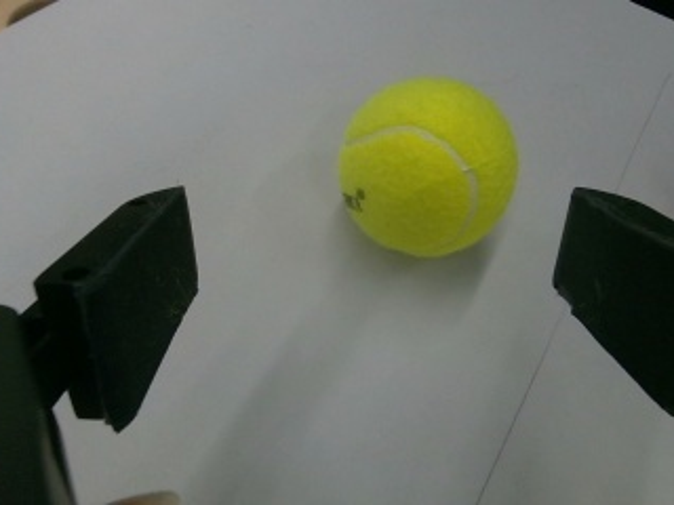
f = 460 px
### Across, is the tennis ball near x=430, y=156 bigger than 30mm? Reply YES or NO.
YES

